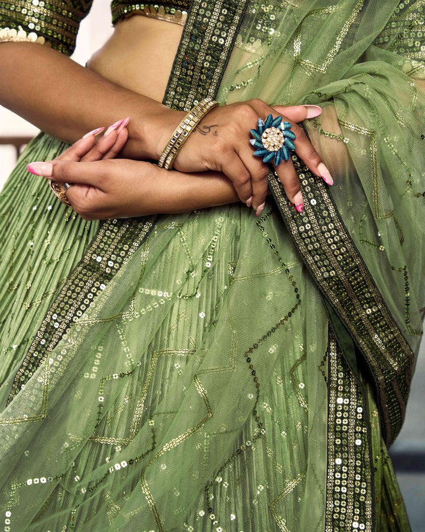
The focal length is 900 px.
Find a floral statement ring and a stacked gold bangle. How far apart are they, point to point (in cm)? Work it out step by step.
Floral statement ring: at (273, 139), depth ≈ 71.2 cm
Stacked gold bangle: at (185, 132), depth ≈ 73.3 cm
Offset across the image ≈ 7.1 cm
Depth offset = 73.3 - 71.2 = 2.1 cm
Distance = √(offset across the image² + depth offset²) = √(7.1² + 2.1²) = 7.4 cm
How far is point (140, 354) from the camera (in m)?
0.726
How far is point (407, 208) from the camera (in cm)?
74.6
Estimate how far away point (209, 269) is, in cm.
74.5
